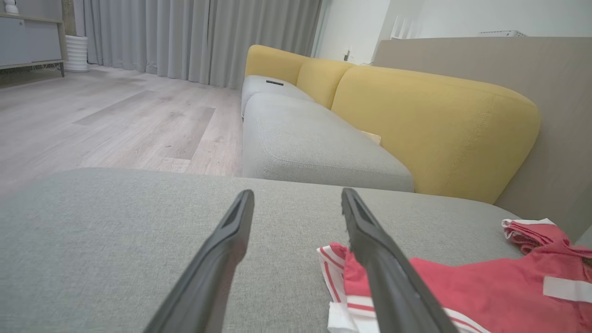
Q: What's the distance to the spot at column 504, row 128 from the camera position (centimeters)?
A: Roughly 66.2 centimeters
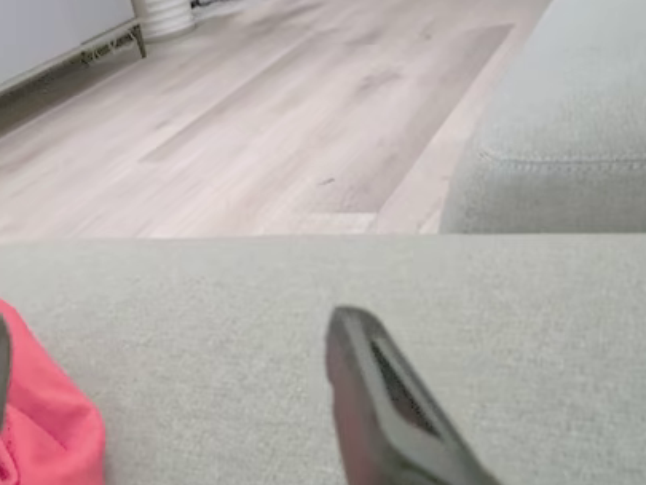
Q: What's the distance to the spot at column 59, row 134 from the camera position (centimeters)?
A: Roughly 233.3 centimeters
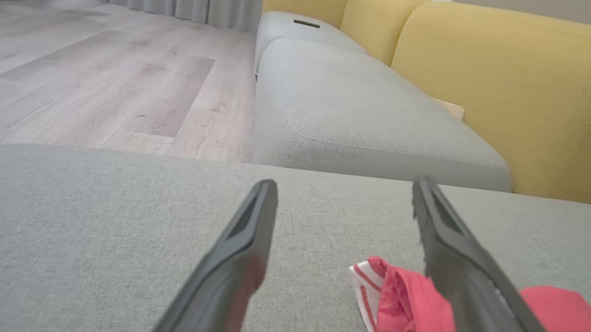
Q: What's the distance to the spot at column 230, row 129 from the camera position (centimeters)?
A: Roughly 142.6 centimeters
